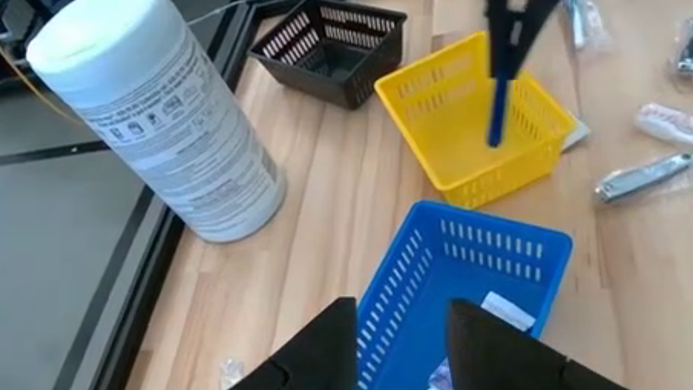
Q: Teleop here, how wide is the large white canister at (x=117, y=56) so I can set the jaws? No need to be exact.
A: 97 mm.
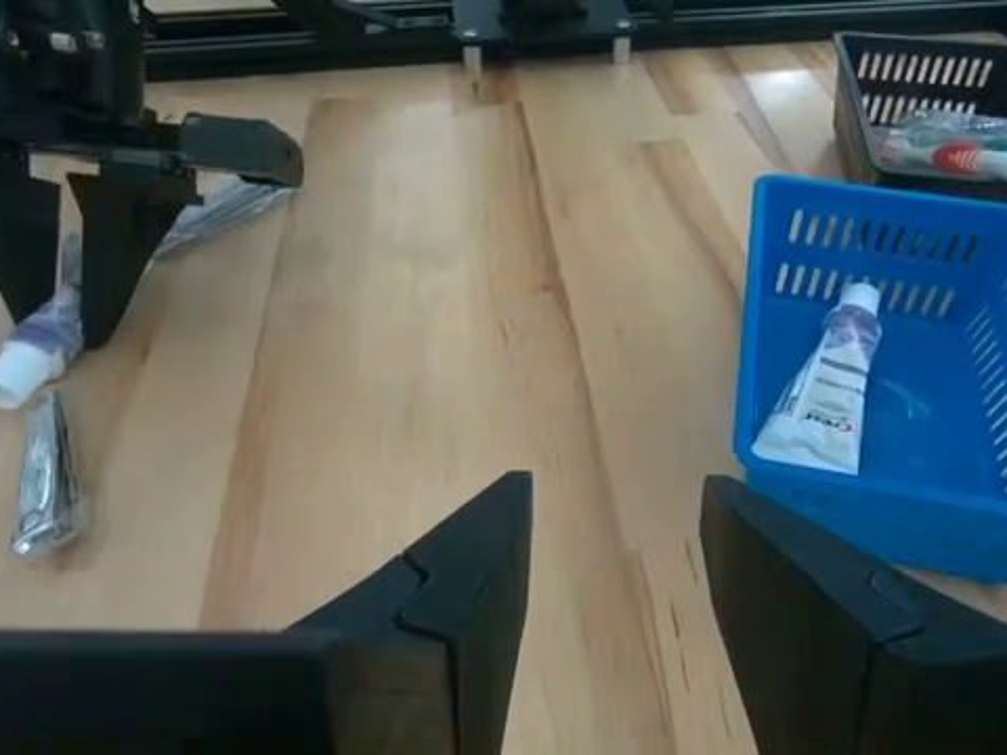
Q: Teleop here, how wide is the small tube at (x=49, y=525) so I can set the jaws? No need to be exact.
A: 19 mm.
